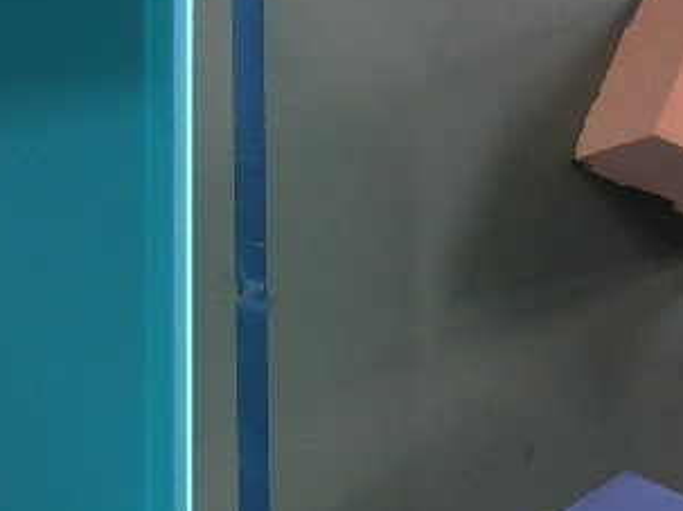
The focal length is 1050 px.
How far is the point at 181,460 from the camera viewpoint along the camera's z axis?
0.732 feet

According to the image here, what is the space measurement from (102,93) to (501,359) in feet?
0.493

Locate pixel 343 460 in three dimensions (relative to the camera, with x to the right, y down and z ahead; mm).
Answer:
(1, 65, 331)

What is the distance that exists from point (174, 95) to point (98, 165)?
0.338 ft

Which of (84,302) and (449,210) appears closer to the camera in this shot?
(84,302)

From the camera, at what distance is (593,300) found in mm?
345

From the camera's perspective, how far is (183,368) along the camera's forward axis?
22.2 cm

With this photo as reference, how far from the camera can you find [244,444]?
0.326 metres

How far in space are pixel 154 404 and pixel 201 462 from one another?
24mm

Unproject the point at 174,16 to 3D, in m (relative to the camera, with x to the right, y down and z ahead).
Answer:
(-0.035, -0.050, 0.222)

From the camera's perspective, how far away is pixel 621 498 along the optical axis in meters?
0.329

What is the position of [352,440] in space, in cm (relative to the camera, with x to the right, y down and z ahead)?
(0.4, 5.9, 33.1)

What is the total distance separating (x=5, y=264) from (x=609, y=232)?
19.0 centimetres

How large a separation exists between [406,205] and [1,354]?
134mm

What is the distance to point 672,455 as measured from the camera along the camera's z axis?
0.349m

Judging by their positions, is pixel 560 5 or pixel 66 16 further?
pixel 560 5

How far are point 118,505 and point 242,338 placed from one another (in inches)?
2.55

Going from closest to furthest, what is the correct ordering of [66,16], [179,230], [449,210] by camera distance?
1. [179,230]
2. [66,16]
3. [449,210]

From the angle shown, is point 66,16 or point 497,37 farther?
point 497,37

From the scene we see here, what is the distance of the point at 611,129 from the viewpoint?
319 millimetres

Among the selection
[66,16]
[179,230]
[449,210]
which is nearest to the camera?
[179,230]

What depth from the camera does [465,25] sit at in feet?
1.110

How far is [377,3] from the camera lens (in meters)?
0.334
